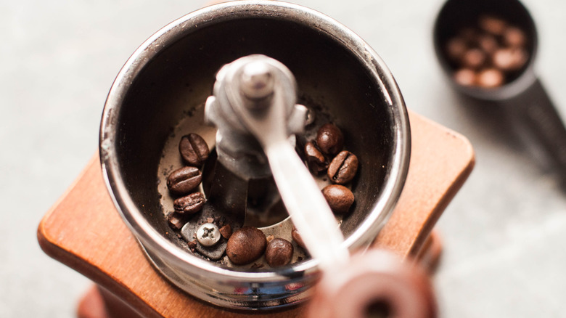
- Before I do anything, I need to know how wide the roasted coffee bean located at column 246, row 245 is. Answer in centimetres.
= 0.9
